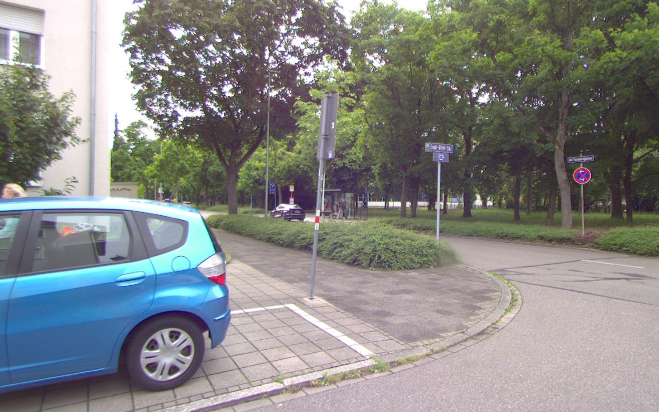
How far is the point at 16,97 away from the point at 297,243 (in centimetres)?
745

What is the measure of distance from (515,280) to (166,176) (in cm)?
4239

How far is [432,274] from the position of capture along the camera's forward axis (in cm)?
846

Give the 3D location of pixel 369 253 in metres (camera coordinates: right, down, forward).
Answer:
(0.93, 1.08, 9.60)

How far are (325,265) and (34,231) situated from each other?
19.4 feet

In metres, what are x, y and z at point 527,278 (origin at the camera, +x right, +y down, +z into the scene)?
(4.02, 1.42, 8.25)

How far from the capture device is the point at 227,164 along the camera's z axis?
24436mm

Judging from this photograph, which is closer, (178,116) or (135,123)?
(178,116)

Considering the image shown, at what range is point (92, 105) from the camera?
10.9m

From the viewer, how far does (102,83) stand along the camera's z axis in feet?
36.1

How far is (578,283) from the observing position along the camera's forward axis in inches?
307

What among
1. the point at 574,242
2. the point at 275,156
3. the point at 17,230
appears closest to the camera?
the point at 17,230

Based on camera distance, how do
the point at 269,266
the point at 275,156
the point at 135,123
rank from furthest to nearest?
the point at 135,123, the point at 275,156, the point at 269,266

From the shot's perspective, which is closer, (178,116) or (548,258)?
(548,258)

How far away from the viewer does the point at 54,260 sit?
377cm

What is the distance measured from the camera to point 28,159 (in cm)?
741

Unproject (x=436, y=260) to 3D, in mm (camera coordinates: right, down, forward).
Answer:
(2667, 1319, 10199)

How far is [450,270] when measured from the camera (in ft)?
29.4

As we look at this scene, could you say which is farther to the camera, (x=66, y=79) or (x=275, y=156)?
(x=275, y=156)

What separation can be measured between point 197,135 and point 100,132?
660 inches

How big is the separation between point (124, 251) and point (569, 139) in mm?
23178

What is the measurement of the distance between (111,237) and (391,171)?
97.2 ft

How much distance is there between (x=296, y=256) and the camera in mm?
10431
